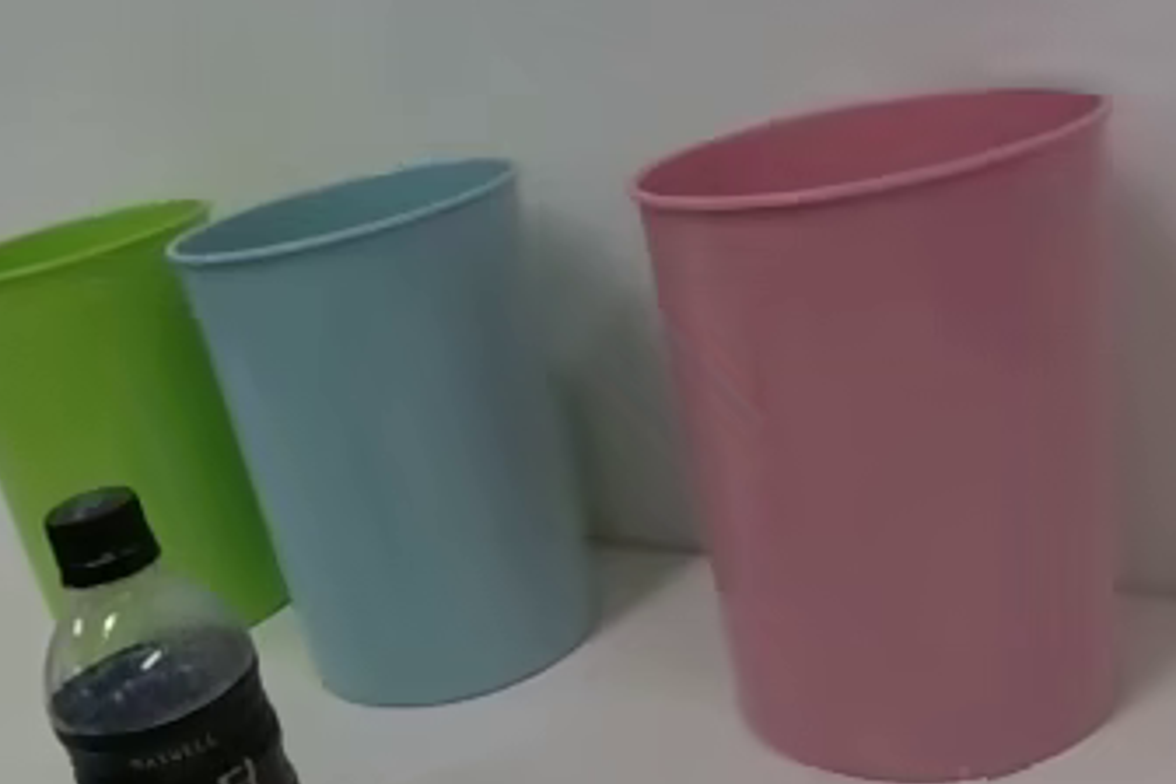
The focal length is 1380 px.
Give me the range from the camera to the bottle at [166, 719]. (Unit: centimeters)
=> About 42 cm.
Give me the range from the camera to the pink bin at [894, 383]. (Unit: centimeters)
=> About 44 cm.
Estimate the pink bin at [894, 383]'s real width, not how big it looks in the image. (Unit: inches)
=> Around 6 in across.
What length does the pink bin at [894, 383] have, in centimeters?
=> Roughly 27 cm at its longest.
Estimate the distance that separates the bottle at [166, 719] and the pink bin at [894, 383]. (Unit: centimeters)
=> approx 25 cm
